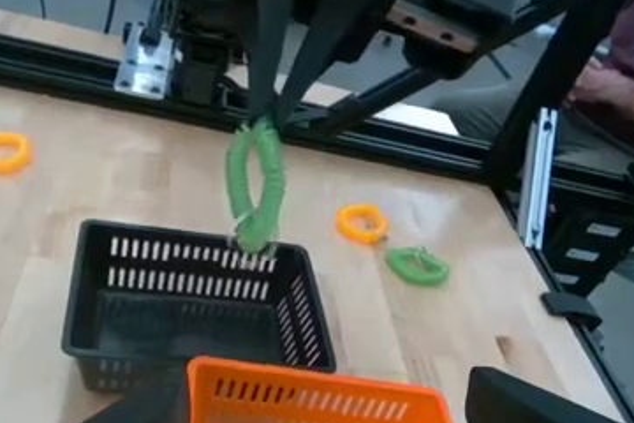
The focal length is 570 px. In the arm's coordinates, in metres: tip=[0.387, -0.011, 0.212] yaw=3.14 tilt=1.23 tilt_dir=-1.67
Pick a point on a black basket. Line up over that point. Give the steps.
Black basket: pixel (196, 300)
Going straight down, the gripper lands: below the picture
Error right in the picture ≈ -0.014 m
Error up in the picture ≈ 0.241 m
Picture right, in the arm's axes = (cos(yaw), sin(yaw)) = (cos(3.14), sin(3.14)) = (-1.000, 0.002)
Picture up, in the arm's axes = (-sin(yaw), cos(yaw)) = (-0.002, -1.000)
Move = error right * picture right + error up * picture up = -0.014 * (-1.000, 0.002) + 0.241 * (-0.002, -1.000) = (0.014, -0.241) m
Goal = tip + move = (0.387, -0.011) + (0.014, -0.241) = (0.401, -0.252) m
Length of the move = sqrt(0.014^2 + (-0.241)^2) = 0.241 m
Already lined up (within 0.02 m)? 0.241 >= 0.02, so no
